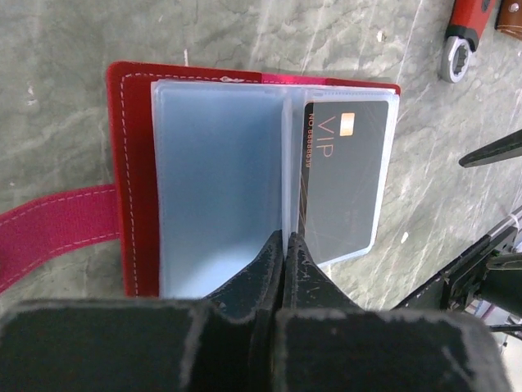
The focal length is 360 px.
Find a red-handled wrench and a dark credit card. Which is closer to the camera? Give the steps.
Red-handled wrench: pixel (456, 59), depth ≈ 25.1 cm
Dark credit card: pixel (344, 125), depth ≈ 16.1 cm
Compare the depths: 16.1 < 25.1
Answer: dark credit card
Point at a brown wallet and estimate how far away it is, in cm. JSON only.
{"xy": [518, 23], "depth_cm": 27.9}
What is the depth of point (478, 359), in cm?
3.1
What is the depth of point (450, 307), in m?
0.40
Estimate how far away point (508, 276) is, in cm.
41.6
